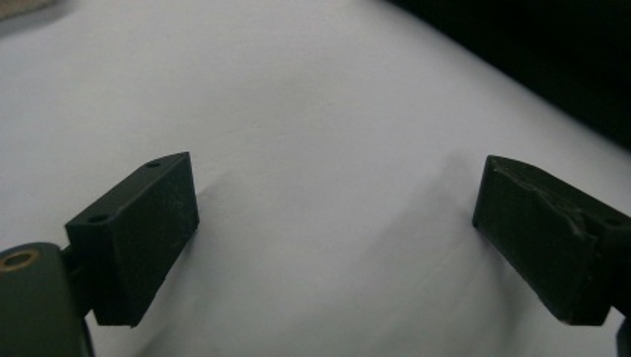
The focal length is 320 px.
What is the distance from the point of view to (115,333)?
8.4 cm

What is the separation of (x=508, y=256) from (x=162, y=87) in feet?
0.415

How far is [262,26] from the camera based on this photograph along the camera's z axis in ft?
0.451

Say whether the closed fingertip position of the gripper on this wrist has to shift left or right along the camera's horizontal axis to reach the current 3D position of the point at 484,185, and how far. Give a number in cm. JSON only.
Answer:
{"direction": "right", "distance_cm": 4.1}

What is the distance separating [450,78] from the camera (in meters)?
0.128

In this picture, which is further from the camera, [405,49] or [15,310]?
[405,49]

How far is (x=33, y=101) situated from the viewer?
4.66 inches

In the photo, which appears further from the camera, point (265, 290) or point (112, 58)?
point (112, 58)

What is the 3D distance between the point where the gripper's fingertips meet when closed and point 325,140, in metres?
0.011

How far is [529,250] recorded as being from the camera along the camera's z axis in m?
0.072

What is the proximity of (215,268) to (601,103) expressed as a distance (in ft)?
0.485

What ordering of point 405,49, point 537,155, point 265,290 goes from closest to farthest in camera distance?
point 265,290 < point 537,155 < point 405,49

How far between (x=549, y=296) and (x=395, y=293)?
0.038 meters

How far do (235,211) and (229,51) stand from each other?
2.74 inches

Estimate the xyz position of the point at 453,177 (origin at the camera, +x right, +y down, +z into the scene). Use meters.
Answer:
(0.047, 0.000, 0.109)

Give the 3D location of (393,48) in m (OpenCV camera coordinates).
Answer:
(0.032, -0.054, 0.134)

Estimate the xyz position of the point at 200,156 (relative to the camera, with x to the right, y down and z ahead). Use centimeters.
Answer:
(-4.0, -0.7, 11.0)

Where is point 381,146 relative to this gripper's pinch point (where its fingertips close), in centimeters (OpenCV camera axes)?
(1.9, -0.7, 0.6)

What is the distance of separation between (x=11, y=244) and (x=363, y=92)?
125 mm

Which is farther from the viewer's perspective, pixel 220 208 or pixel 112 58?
pixel 112 58

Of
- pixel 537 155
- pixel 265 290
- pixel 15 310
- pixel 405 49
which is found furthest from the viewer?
pixel 405 49

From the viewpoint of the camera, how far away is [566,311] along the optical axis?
2.42 inches

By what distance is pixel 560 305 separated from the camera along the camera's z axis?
2.48 inches

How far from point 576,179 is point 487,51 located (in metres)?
0.064

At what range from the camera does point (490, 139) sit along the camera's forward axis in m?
0.117

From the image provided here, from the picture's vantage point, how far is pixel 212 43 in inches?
5.22

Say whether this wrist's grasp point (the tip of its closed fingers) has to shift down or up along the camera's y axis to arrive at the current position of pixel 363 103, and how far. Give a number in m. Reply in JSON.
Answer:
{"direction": "up", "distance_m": 0.024}
